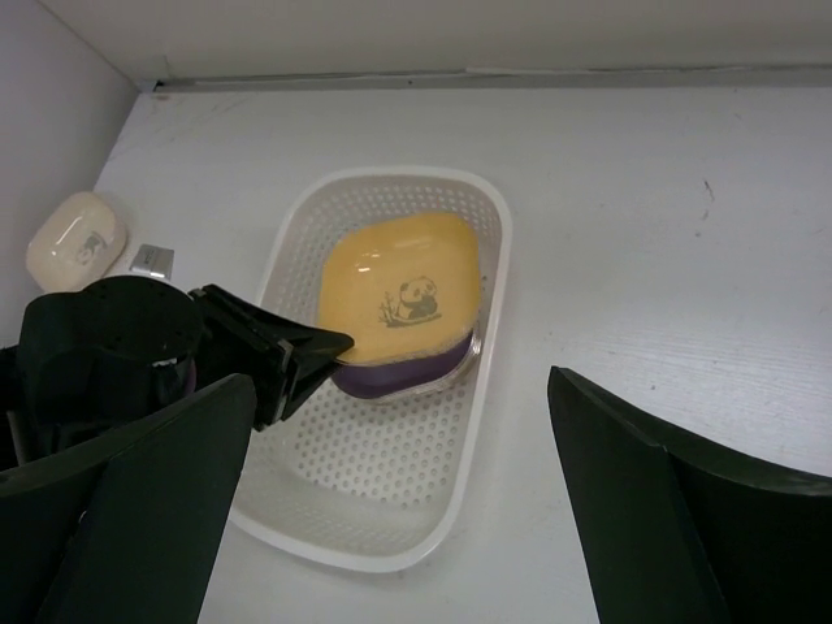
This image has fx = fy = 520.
The gap between the jaw tips and the yellow plate at 399,286 is about 31.5 cm.
The white perforated plastic bin at 354,484 lies ahead of the gripper tips, along the gripper axis, by 11.3 cm.
To be in line with the white perforated plastic bin at 354,484, the fingertips should slide 5.6 cm to the left.
